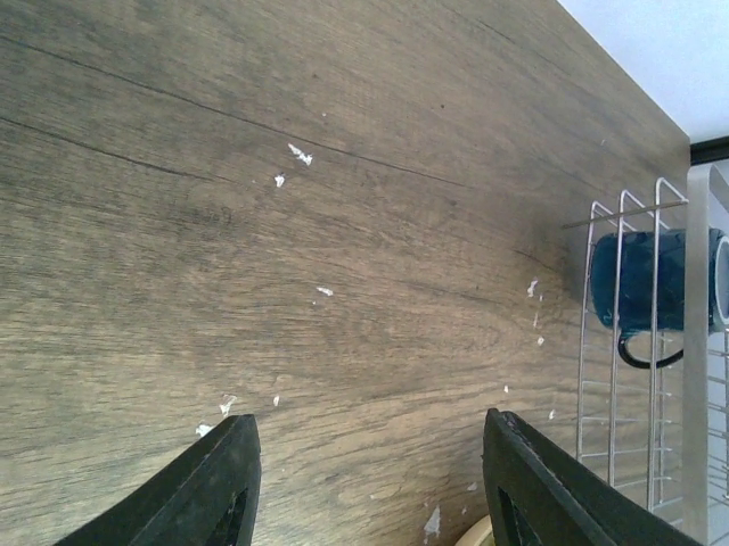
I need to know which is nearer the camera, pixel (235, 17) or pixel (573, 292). pixel (235, 17)
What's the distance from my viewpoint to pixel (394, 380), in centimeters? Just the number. 26.3
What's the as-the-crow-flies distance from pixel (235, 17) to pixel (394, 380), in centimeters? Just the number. 20.7
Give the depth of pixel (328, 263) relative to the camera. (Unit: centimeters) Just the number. 23.6
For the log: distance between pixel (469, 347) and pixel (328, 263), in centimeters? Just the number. 13.2
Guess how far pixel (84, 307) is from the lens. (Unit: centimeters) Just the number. 16.2
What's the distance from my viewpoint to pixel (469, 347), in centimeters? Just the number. 31.2
